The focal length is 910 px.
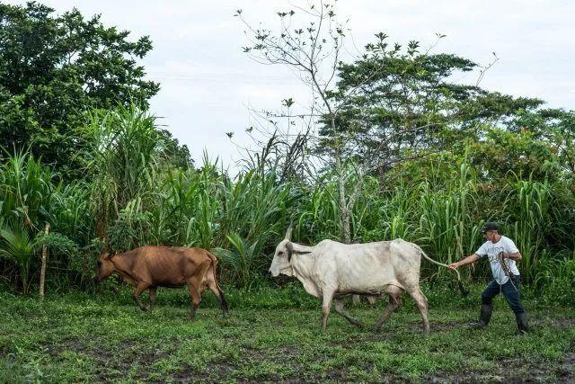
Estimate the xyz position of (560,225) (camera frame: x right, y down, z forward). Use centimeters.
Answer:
(442, 54, 1474)

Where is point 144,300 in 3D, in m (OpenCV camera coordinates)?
(-2.17, 1.65, 13.76)

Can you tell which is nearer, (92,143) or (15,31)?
(92,143)

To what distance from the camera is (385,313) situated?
11.1 metres

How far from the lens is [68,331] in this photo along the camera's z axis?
1034 cm

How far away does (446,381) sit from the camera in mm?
8109

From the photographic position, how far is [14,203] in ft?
47.0

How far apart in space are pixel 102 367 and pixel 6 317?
373cm

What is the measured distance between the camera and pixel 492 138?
54.6ft

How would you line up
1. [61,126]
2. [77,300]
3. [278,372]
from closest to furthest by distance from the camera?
1. [278,372]
2. [77,300]
3. [61,126]

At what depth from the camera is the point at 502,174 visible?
1617cm

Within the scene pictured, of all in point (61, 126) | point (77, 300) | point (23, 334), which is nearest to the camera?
point (23, 334)

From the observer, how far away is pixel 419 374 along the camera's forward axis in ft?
27.0

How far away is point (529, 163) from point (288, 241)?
5.99m

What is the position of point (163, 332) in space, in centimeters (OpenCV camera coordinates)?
(-138, 156, 1012)

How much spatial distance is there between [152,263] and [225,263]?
255 centimetres

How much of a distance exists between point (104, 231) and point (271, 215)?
2.79 m

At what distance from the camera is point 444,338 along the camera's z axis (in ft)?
32.8

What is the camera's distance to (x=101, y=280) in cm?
1267

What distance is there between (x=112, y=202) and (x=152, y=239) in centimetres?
84

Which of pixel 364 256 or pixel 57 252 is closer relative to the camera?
pixel 364 256

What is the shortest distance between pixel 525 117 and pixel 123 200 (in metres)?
6.76

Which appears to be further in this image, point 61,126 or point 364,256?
point 61,126
